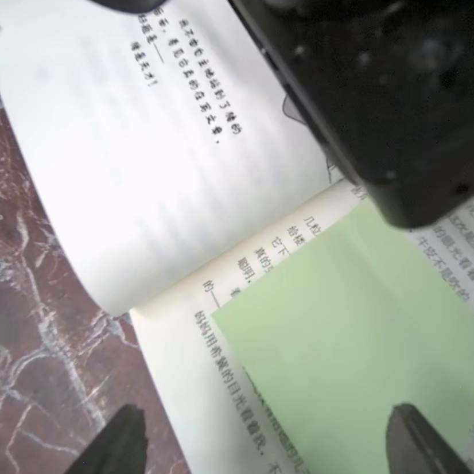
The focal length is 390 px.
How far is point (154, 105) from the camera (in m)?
0.126
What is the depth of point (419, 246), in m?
0.152
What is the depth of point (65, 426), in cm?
15.4
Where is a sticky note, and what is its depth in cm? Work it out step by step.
Location: (353, 334)
Edge pixels: (289, 437), (466, 304)
Apparent span = √((466 - 289)² + (437 - 304)²) = 221 px
Real span ≈ 7.9 cm
Depth = focal length · real span / apparent span = 390 · 7.9 / 221 = 13.9 cm
